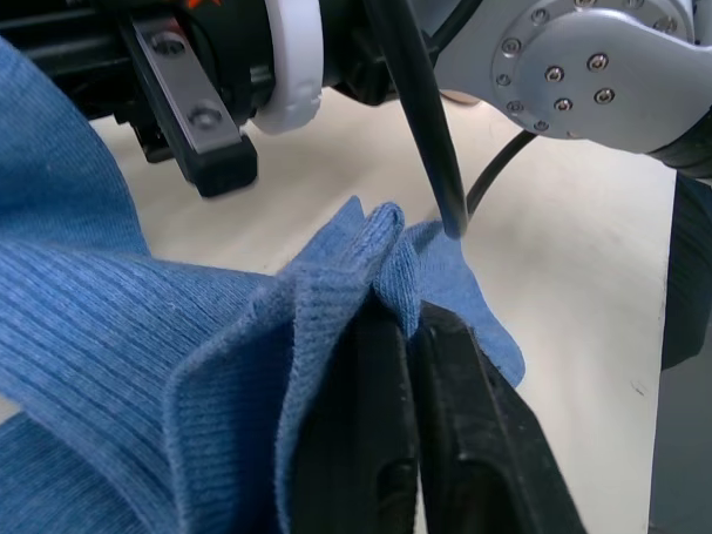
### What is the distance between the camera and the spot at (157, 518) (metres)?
Its depth is about 0.076 metres.

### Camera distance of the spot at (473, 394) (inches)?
Roughly 2.4 inches from the viewpoint.

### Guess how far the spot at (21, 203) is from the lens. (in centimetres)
Depth: 10.4 centimetres.

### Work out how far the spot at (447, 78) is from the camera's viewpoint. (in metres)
The spot at (447, 78) sits about 0.151 metres away.

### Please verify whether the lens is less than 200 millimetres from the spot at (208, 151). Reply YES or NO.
YES

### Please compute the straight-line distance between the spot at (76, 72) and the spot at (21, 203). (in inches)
Somewhere around 1.3 inches.

